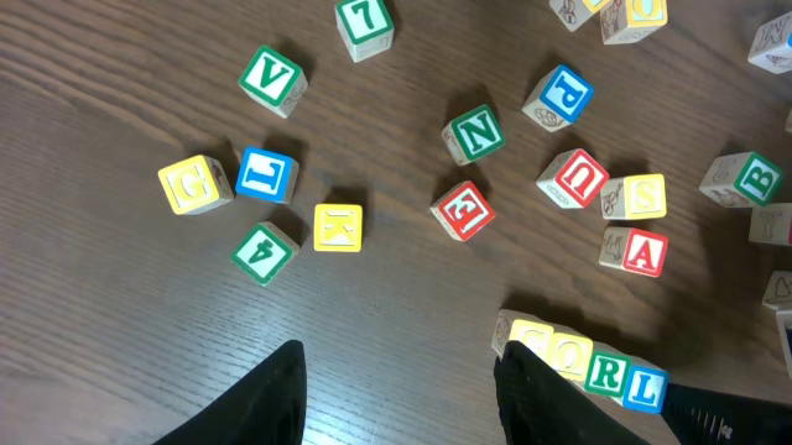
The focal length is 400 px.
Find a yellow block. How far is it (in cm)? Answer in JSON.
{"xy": [337, 216], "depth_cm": 25.8}
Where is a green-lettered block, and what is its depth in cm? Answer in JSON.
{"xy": [267, 249], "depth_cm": 25.5}
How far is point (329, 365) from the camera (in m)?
0.290
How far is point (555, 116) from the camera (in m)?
0.275
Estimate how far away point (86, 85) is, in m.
0.271
